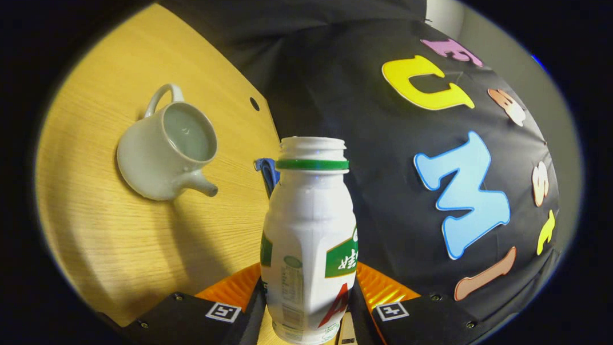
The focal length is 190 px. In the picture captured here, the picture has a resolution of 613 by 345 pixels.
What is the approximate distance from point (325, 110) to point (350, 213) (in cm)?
51.3

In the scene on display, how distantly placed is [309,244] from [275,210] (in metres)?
0.03

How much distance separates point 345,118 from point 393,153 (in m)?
0.18

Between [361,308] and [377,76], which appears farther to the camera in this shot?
[377,76]

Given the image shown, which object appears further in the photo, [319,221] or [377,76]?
[377,76]

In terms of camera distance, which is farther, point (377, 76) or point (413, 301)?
point (377, 76)

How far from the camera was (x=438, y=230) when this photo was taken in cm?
37.9

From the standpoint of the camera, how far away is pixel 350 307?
0.280 feet

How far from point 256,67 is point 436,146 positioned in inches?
26.91

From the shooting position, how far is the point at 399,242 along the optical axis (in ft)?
1.33

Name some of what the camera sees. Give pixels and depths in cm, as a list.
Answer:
- capless bottle (308, 242): 7.8 cm
- teapot (168, 145): 8.2 cm

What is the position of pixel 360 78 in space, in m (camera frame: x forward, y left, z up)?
(0.526, -0.181, 0.366)

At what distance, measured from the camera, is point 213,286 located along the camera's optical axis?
8.1cm

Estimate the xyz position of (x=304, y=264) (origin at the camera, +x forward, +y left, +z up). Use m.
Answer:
(0.077, 0.001, -0.049)

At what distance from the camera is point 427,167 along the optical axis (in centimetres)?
41.2

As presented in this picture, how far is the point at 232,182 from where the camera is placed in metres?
0.29

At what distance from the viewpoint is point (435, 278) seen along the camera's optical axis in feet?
1.15

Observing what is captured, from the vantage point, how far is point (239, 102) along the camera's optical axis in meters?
0.47
